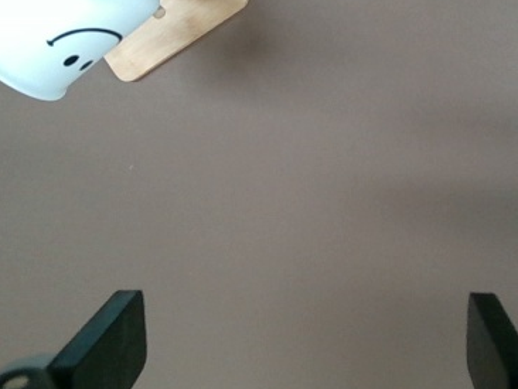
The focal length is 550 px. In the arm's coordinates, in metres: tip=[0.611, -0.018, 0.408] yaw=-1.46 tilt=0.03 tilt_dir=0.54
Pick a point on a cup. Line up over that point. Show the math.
Cup: at (36, 37)
Spot straight below the gripper: (337, 151)
Offset right in the image ~ -0.148 m
Offset up in the image ~ 0.098 m
Image right, in the arm's axes = (cos(yaw), sin(yaw)) = (cos(-1.46), sin(-1.46)) = (0.111, -0.994)
Image up, in the arm's axes = (-sin(yaw), cos(yaw)) = (0.994, 0.111)
Move = offset right * image right + offset up * image up = -0.148 * (0.111, -0.994) + 0.098 * (0.994, 0.111) = (0.081, 0.158) m
Target = tip + move = (0.611, -0.018) + (0.081, 0.158) = (0.692, 0.140) m
Length of the move = sqrt(0.081**2 + 0.158**2) = 0.178 m
Already lined up (within 0.02 m)? 0.178 >= 0.02, so no
